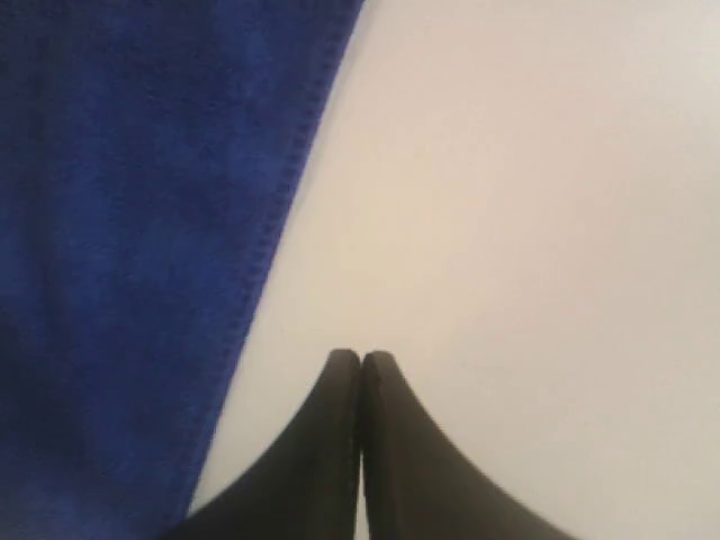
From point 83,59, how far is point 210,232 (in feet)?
0.226

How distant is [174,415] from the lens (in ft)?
0.651

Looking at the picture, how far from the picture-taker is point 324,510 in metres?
0.064

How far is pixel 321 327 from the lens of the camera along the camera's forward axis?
0.192 meters

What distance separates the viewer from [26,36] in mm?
181

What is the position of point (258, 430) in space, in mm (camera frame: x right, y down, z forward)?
(-35, 65, 196)

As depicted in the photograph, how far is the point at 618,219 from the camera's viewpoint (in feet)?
0.648

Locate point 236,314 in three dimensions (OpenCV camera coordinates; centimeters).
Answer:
(-4.2, 2.4, 19.3)

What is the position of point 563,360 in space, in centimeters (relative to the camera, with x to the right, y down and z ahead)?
(7.3, 4.1, 19.9)

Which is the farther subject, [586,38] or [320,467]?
[586,38]

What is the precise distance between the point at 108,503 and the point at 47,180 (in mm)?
116

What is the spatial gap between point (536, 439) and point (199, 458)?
0.122 metres

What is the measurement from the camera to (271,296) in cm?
19.2

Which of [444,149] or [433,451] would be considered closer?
[433,451]

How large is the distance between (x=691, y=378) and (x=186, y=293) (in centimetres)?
18.6

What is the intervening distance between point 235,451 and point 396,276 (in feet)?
0.283

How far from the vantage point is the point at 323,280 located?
189 millimetres

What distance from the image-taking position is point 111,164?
18.7 cm

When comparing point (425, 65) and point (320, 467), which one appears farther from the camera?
point (425, 65)

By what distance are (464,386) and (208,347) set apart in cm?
9.1

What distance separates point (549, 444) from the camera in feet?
0.677
